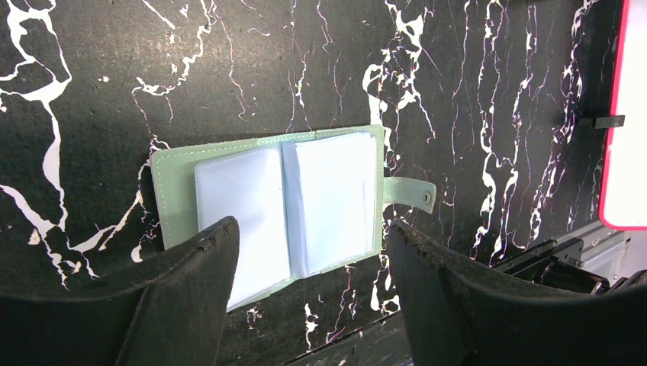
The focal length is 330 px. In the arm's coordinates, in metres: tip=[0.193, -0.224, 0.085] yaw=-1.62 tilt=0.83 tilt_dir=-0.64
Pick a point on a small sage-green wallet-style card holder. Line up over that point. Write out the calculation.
Small sage-green wallet-style card holder: at (304, 190)
Where the gripper would land: (261, 197)
Error right in the image ~ 0.027 m
Error up in the image ~ 0.002 m
Image right, in the arm's axes = (cos(yaw), sin(yaw)) = (cos(-1.62), sin(-1.62)) = (-0.049, -0.999)
Image up, in the arm's axes = (-sin(yaw), cos(yaw)) = (0.999, -0.049)
Move = error right * image right + error up * image up = 0.027 * (-0.049, -0.999) + 0.002 * (0.999, -0.049) = (0.001, -0.027) m
New position = tip + move = (0.193, -0.224) + (0.001, -0.027) = (0.194, -0.251) m
Length of the move = sqrt(0.001**2 + (-0.027)**2) = 0.027 m
Lined up already (within 0.02 m)? 0.027 >= 0.02, so no
